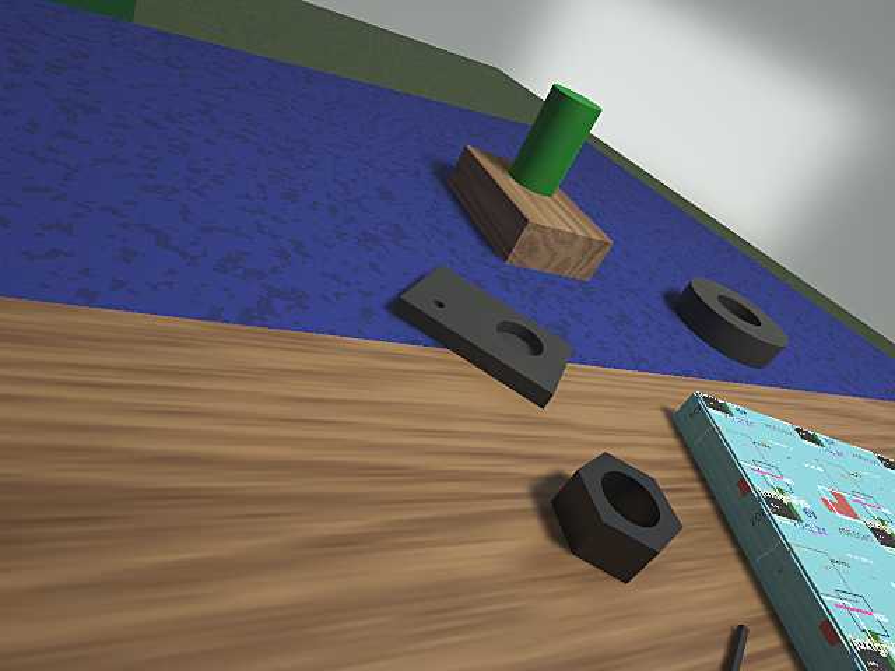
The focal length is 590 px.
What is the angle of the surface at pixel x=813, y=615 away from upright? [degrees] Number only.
0
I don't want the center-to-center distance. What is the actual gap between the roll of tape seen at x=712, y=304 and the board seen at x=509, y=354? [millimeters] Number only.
142
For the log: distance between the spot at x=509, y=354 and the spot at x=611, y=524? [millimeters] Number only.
84
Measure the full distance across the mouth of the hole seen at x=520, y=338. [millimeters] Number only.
22
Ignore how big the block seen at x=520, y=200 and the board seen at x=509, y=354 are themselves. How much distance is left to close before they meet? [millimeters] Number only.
63
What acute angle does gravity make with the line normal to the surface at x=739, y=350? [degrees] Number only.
90
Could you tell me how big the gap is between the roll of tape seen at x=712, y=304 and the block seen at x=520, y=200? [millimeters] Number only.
69
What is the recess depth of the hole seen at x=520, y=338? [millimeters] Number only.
6
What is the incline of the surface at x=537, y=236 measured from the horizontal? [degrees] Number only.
90
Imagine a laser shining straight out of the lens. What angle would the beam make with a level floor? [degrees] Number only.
31
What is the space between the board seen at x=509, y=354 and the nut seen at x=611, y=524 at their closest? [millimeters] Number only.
35
